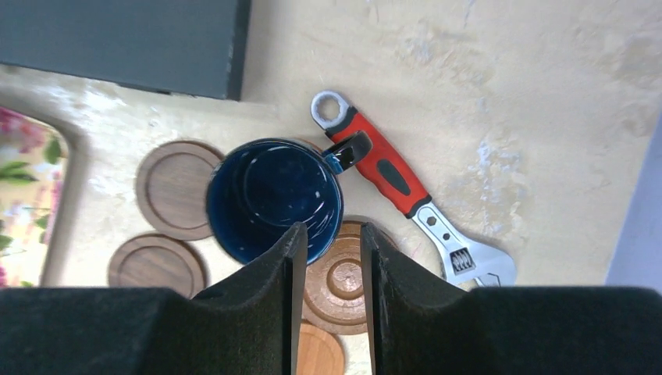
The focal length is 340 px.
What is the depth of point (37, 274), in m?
0.31
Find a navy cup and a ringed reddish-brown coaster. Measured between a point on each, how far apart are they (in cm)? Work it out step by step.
Navy cup: at (274, 187), depth ≈ 29.2 cm
Ringed reddish-brown coaster: at (176, 169), depth ≈ 29.5 cm
Offset in the image plane ≈ 8.8 cm
Depth offset = 29.5 − 29.2 = 0.3 cm
Distance = √(offset in the image plane² + depth offset²) = √(8.8² + 0.3²) = 8.8 cm
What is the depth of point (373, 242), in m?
0.11
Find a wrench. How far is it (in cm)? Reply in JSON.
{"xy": [475, 261], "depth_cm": 31.5}
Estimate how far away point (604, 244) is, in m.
0.33
